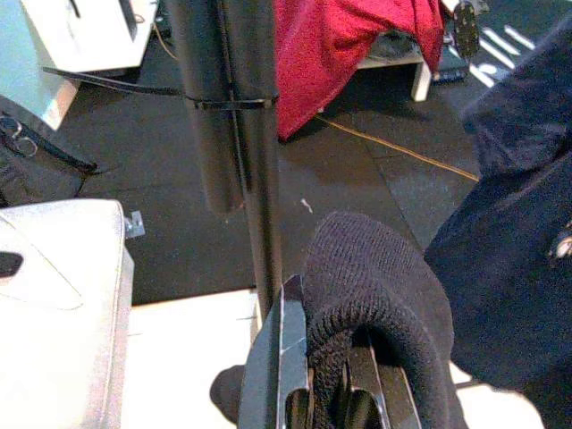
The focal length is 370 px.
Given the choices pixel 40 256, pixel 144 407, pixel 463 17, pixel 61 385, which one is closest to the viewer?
pixel 61 385

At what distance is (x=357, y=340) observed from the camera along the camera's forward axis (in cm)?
7.1

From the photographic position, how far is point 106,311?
591 mm

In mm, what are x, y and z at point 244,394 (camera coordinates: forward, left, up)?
(67, 8, -34)

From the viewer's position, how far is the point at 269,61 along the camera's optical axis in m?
0.125

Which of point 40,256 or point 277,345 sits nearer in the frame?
point 277,345

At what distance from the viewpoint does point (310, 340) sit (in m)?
0.070

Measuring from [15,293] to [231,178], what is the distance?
62.2cm

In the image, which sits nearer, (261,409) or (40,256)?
(261,409)

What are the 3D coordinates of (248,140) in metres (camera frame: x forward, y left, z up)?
(0.145, 0.015, 0.029)

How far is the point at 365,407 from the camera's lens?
0.208ft

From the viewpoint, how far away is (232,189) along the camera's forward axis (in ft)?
0.530

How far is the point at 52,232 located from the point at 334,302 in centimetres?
76.5

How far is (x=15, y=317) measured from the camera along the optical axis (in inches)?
22.14

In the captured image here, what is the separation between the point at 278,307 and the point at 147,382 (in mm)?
912

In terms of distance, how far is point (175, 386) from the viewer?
33.10 inches

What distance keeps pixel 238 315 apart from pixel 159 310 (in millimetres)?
213
